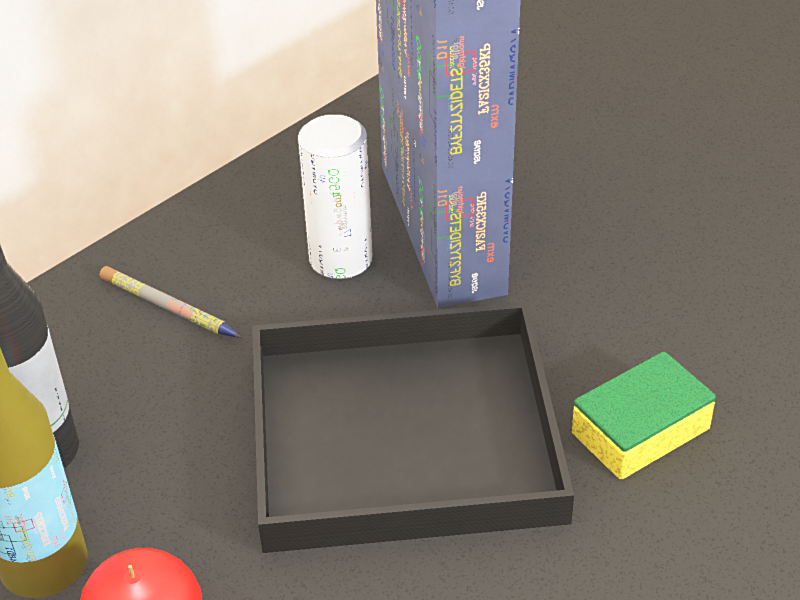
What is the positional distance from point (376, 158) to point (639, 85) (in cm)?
27.6

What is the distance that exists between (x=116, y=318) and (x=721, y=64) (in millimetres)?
648

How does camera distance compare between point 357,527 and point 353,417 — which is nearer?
point 357,527

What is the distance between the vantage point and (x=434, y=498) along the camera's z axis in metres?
0.973

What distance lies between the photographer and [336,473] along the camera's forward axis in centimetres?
99.1

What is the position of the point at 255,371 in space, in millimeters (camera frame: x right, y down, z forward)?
(-107, 53, 1027)

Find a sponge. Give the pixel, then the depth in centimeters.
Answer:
[642,414], 98.1 centimeters

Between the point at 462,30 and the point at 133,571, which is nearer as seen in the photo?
the point at 133,571

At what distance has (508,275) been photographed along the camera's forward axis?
1.112 metres

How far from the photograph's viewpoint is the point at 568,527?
955 millimetres

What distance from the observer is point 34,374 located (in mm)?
935

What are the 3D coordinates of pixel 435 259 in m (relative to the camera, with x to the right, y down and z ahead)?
(0.028, -0.032, 1.089)

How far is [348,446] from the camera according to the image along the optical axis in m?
1.009

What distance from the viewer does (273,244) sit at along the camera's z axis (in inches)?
46.48

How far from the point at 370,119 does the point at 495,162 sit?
0.304 meters

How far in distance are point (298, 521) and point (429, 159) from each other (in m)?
0.293

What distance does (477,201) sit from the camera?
41.39 inches

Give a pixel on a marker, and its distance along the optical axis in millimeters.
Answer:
[167, 302], 1116 millimeters

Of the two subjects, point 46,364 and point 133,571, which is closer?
point 133,571
